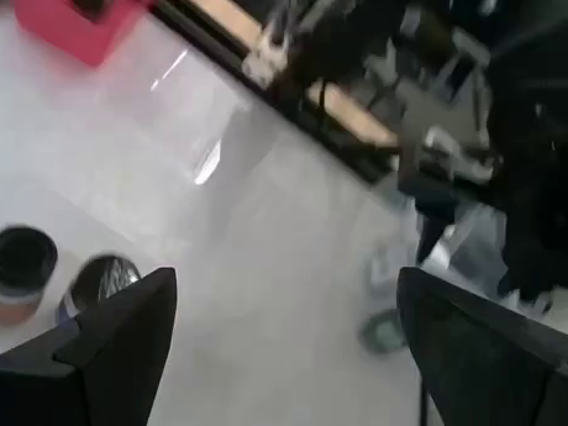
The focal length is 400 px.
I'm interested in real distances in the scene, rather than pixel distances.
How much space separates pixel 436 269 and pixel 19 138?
0.505m

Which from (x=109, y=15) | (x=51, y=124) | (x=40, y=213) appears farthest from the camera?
(x=109, y=15)

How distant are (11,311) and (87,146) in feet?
0.708

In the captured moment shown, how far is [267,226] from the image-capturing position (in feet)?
1.767

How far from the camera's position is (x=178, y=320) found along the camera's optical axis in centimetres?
40.6

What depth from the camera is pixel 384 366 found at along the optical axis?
1.790ft

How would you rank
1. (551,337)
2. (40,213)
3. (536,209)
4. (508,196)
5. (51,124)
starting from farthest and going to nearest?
(51,124)
(40,213)
(508,196)
(536,209)
(551,337)

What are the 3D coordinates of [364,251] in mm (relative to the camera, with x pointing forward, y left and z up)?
(633, -124, -60)

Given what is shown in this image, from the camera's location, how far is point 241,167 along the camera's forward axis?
561 millimetres

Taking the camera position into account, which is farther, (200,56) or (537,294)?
(200,56)

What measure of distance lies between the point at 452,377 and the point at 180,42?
0.631 m

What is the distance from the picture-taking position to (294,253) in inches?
21.43

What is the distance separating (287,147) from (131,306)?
57.8 centimetres

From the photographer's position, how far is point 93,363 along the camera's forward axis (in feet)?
0.196

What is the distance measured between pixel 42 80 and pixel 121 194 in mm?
163

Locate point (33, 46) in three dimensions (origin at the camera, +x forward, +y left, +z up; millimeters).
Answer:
(452, 297, 198)

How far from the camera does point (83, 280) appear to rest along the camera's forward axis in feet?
0.865

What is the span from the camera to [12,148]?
38.4 cm

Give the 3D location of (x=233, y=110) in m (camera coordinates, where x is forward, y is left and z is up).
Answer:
(0.608, 0.078, 0.156)

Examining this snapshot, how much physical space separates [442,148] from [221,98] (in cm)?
39.1

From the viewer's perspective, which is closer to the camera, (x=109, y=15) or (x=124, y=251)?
(x=124, y=251)

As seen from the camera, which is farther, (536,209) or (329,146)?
(329,146)

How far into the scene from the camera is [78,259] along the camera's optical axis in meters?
0.374
